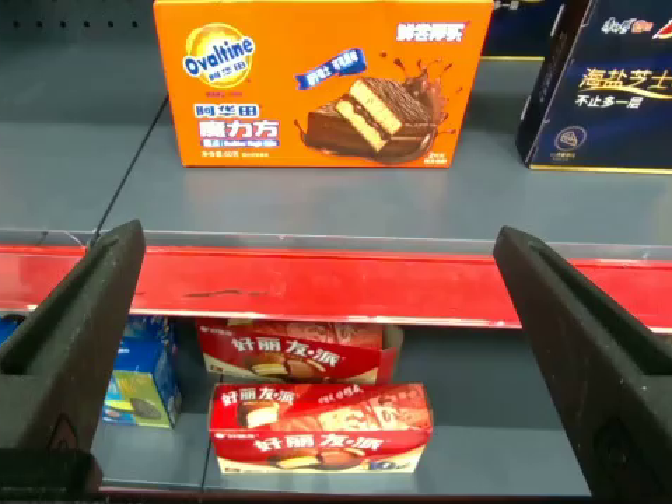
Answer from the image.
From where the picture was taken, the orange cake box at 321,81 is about 27.7 cm away.
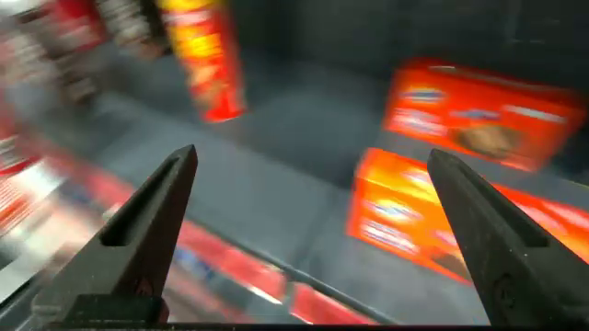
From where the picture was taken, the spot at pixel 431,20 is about 37.1 cm away.
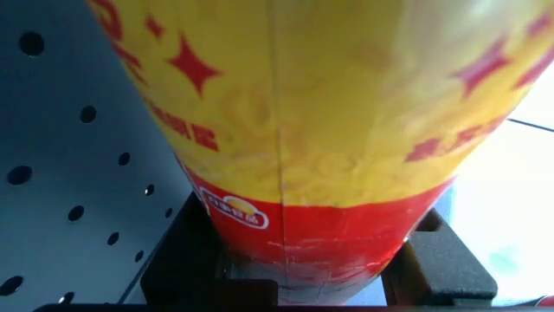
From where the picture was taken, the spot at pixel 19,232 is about 8.4 cm away.
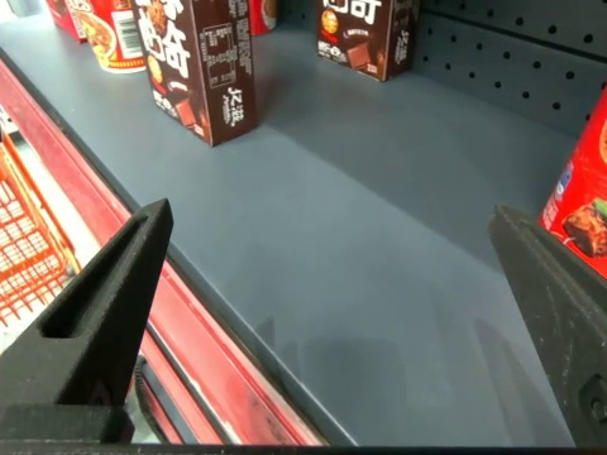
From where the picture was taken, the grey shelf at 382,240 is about 26.2 cm away.
